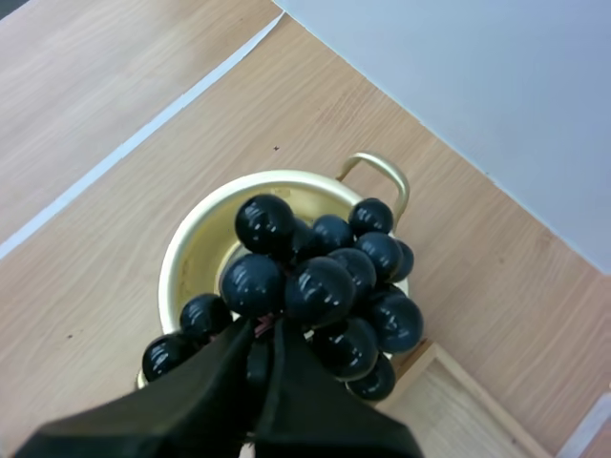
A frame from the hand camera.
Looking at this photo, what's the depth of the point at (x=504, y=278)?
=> around 31.7 centimetres
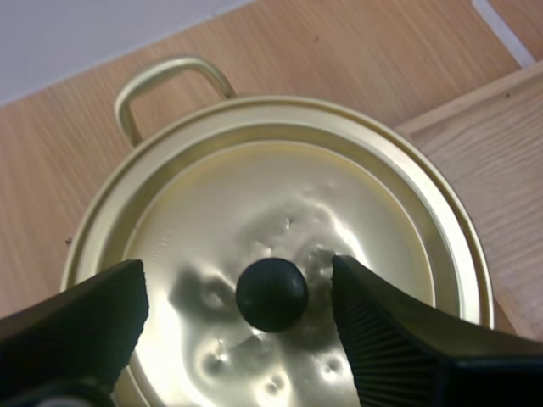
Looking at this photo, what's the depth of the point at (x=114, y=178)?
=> around 14.3 centimetres
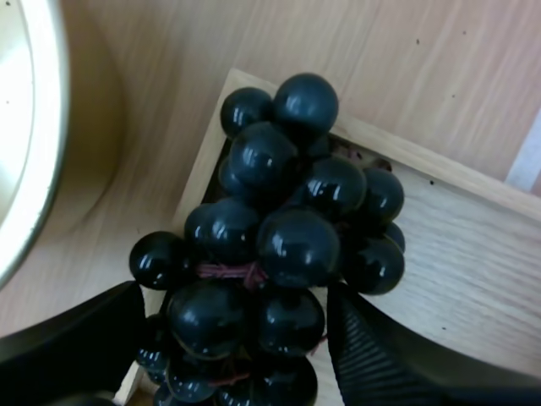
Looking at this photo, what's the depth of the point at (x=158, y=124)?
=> around 15.2 centimetres
